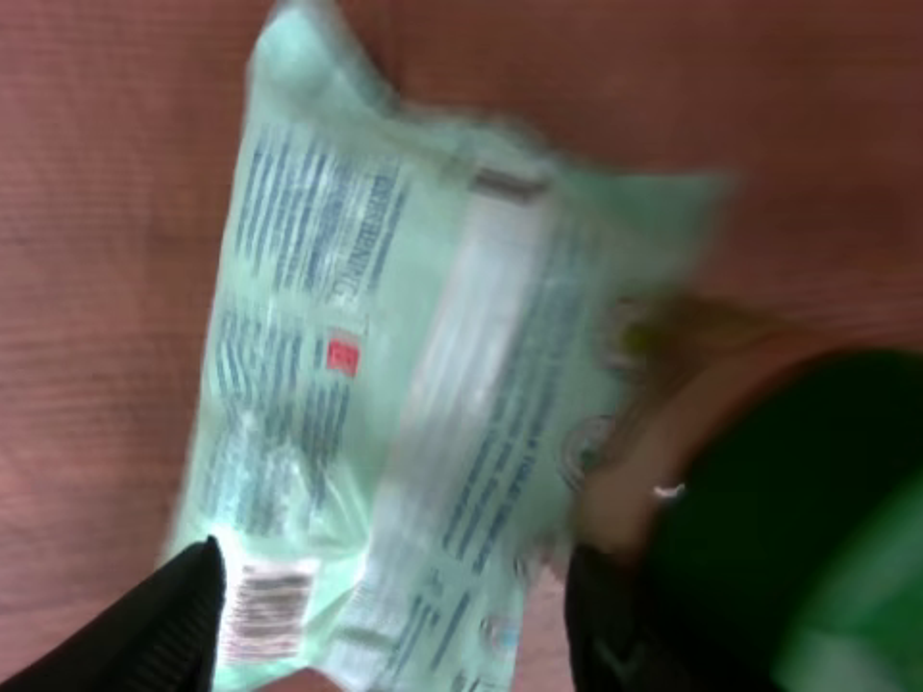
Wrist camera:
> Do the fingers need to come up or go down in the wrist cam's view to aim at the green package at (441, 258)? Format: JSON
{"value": "up"}
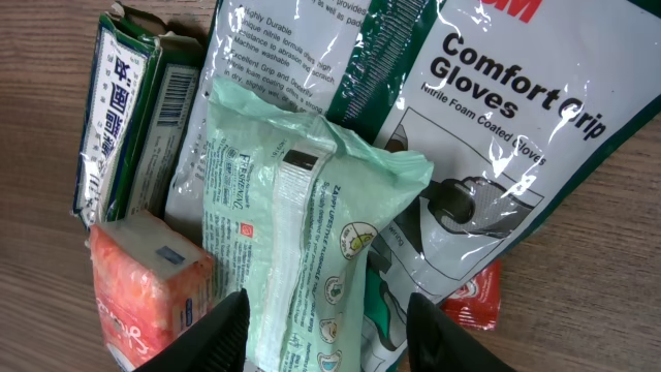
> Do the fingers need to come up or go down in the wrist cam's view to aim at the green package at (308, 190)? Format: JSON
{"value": "up"}
